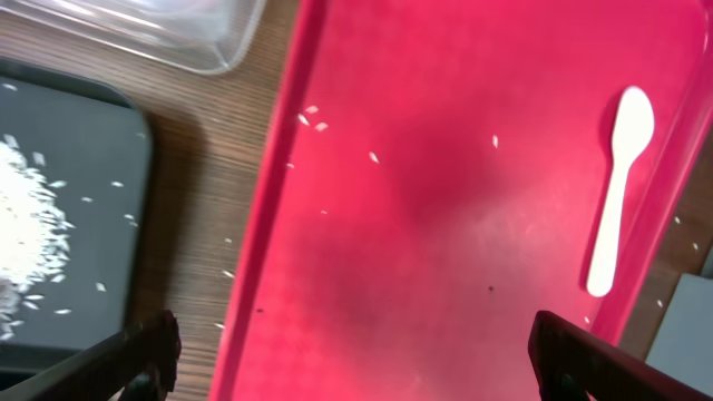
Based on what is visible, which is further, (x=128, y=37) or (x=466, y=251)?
(x=466, y=251)

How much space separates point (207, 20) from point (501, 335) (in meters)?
0.292

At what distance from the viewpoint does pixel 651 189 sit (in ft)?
0.916

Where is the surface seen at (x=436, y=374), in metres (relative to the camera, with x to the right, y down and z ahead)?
(0.060, 0.132, 0.275)

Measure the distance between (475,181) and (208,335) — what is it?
0.669 feet

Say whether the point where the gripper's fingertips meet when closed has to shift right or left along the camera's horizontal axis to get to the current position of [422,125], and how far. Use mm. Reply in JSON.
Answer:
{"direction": "right", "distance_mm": 42}

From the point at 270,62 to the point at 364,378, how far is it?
0.729 ft

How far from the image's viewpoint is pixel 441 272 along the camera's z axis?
256 millimetres

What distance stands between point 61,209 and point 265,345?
0.471 feet

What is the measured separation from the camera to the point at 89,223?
202mm

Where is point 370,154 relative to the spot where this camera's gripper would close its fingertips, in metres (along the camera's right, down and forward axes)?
(0.009, -0.063, 0.132)

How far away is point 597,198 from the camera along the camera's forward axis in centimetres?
27.1

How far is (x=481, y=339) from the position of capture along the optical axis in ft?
0.907

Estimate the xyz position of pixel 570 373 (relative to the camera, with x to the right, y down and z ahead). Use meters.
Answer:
(0.047, 0.038, 0.079)

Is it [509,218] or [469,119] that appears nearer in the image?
[469,119]

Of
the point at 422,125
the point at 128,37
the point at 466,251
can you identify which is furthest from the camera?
the point at 466,251

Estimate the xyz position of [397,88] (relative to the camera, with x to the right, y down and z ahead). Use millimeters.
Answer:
(24, -69, 222)

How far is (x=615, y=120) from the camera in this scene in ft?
0.851

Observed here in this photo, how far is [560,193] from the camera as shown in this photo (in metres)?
0.263

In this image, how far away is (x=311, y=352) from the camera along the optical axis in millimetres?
248

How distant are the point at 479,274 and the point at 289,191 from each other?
15.0cm

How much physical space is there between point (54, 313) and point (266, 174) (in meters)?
0.148

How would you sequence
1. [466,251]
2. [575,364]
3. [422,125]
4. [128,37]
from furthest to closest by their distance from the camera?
[466,251]
[422,125]
[128,37]
[575,364]

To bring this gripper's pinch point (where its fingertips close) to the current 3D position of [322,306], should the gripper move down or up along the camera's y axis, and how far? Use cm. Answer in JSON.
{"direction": "down", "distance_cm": 3.7}

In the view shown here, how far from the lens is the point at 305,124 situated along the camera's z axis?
8.46 inches

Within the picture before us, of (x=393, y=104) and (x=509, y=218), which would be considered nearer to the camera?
(x=393, y=104)

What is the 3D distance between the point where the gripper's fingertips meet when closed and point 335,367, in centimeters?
18.1
